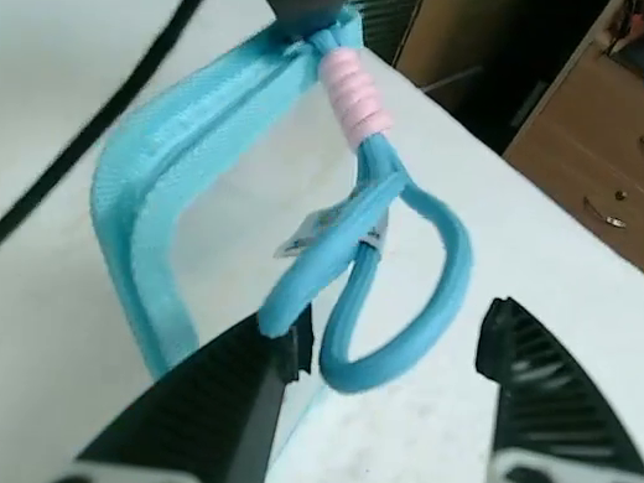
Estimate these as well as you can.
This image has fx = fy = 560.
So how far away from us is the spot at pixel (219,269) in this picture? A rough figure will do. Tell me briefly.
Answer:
It's roughly 0.35 m from the lens.
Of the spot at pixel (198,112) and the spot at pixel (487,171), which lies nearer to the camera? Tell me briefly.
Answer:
The spot at pixel (198,112) is nearer the lens.
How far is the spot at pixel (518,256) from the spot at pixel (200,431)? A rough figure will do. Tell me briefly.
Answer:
My estimate is 0.40 m.
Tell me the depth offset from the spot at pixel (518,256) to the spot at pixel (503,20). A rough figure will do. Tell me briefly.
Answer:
by 1.05 m
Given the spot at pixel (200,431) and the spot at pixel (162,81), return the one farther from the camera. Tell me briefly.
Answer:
Farther: the spot at pixel (162,81)
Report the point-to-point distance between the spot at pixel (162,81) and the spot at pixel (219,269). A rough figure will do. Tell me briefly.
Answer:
Somewhere around 0.20 m.
